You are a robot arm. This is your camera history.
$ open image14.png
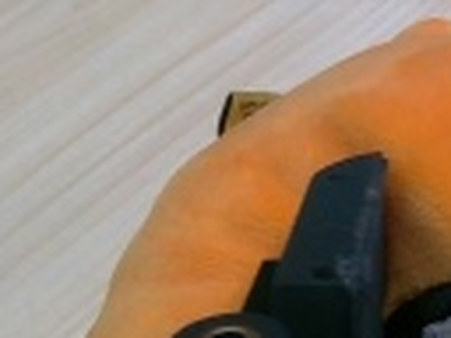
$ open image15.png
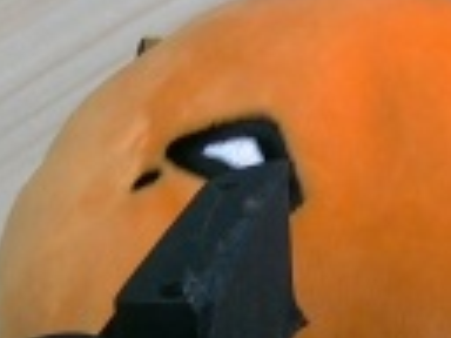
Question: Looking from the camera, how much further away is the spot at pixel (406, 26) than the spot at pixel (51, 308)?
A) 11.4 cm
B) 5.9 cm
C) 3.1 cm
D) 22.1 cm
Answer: C) 3.1 cm

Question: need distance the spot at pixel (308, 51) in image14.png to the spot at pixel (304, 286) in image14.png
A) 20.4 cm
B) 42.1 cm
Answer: A) 20.4 cm

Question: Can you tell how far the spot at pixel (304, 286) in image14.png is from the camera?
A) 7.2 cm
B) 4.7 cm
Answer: A) 7.2 cm

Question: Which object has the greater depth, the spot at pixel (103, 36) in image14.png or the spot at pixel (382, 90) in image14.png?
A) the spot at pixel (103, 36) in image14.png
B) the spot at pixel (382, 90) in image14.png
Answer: A) the spot at pixel (103, 36) in image14.png

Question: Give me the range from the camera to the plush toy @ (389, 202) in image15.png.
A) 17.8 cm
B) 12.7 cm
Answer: B) 12.7 cm

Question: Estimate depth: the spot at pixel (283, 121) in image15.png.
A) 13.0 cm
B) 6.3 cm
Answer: A) 13.0 cm

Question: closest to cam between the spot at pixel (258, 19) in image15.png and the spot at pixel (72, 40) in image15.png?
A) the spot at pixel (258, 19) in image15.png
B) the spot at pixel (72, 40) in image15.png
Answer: A) the spot at pixel (258, 19) in image15.png

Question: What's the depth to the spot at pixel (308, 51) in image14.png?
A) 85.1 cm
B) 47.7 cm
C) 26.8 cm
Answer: C) 26.8 cm

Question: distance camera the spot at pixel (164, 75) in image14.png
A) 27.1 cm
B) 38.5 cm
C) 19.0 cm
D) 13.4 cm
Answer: A) 27.1 cm

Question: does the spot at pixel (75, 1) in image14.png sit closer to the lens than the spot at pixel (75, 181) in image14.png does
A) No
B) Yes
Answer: A) No

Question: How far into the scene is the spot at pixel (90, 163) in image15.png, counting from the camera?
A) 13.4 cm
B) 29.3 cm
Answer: A) 13.4 cm

